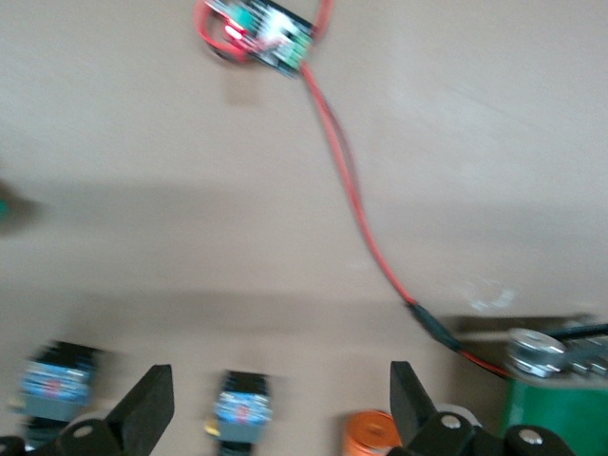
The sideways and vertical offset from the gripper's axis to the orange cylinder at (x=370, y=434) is 5.9 centimetres to the right and 10.1 centimetres down.
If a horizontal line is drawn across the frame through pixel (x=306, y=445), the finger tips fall above it.
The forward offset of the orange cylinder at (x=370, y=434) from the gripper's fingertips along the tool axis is 10.6 centimetres.
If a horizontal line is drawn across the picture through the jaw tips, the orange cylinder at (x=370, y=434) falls below it.
